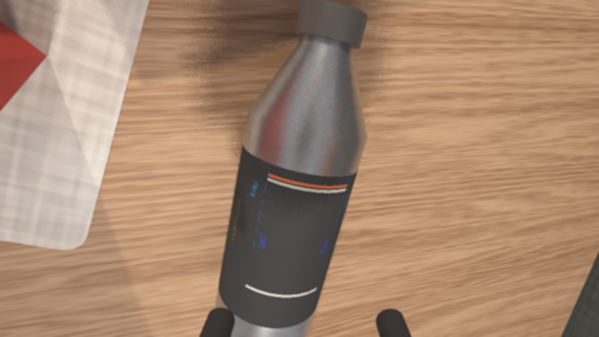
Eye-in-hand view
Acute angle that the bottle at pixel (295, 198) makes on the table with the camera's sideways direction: 77°
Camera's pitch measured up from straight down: 26°
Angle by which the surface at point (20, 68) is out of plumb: 0°
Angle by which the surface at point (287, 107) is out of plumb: 42°
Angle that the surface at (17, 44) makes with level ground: 90°
